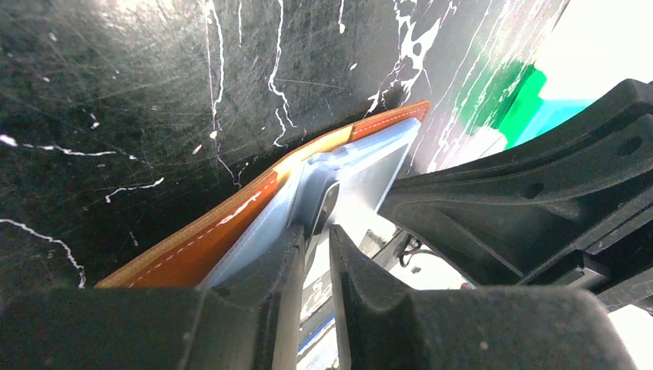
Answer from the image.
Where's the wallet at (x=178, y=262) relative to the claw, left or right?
Left.

